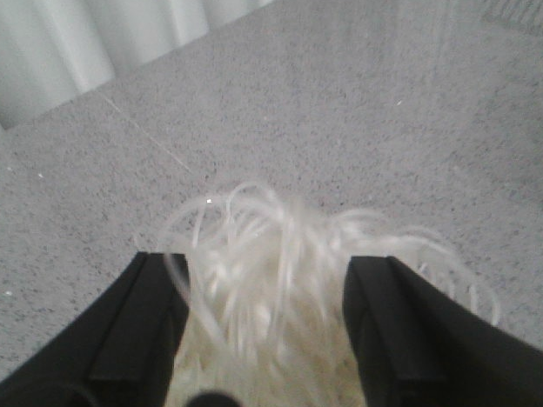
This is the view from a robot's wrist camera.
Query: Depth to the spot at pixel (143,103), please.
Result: Somewhere near 44.1 cm.
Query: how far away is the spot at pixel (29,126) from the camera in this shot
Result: 43.3 cm.
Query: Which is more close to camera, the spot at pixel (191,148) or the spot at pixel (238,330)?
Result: The spot at pixel (238,330) is the nearer one.
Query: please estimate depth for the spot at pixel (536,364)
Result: The camera is 6.9 cm from the spot at pixel (536,364).
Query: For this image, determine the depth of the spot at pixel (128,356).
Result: Around 7.7 cm.
